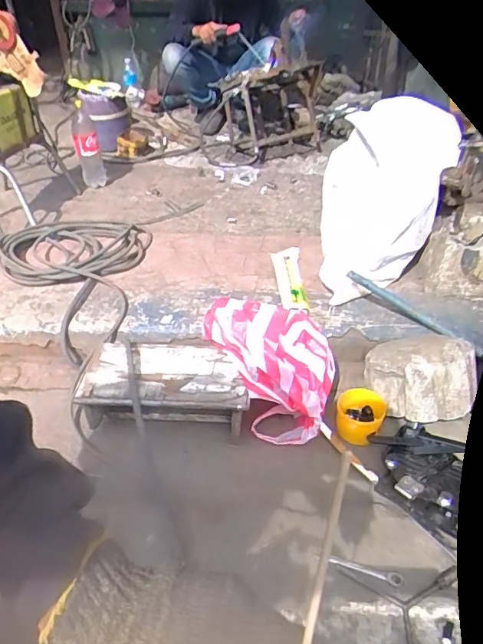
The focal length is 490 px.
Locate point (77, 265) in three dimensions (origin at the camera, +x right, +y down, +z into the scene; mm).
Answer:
(-511, -176, 1526)

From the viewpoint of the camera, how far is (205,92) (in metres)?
2.42

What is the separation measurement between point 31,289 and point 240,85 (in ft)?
4.49

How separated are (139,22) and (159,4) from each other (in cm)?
13.8

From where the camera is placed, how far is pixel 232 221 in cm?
184.8

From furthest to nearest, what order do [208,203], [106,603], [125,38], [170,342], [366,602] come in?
[125,38]
[208,203]
[170,342]
[366,602]
[106,603]

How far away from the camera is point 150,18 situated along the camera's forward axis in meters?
2.34

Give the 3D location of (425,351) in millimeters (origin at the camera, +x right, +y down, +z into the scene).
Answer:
(461, 74, 1223)

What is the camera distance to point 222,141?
2518 mm

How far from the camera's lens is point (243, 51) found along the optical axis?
2300 mm

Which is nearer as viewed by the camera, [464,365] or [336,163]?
[464,365]

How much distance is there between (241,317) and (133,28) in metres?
1.96

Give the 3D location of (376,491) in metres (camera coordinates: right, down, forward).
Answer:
(0.290, 0.362, 1.048)

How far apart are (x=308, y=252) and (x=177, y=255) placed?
17.02 inches

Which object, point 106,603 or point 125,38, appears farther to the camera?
point 125,38

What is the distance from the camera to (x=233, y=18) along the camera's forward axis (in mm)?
2093

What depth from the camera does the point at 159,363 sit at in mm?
1238

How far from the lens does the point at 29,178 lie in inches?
81.14

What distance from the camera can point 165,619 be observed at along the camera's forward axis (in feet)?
0.75

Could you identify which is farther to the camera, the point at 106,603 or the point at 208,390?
the point at 208,390

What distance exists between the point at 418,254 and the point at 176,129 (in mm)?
1627

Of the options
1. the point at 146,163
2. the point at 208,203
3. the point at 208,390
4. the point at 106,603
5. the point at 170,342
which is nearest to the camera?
the point at 106,603

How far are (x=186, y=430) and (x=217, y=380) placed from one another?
176mm
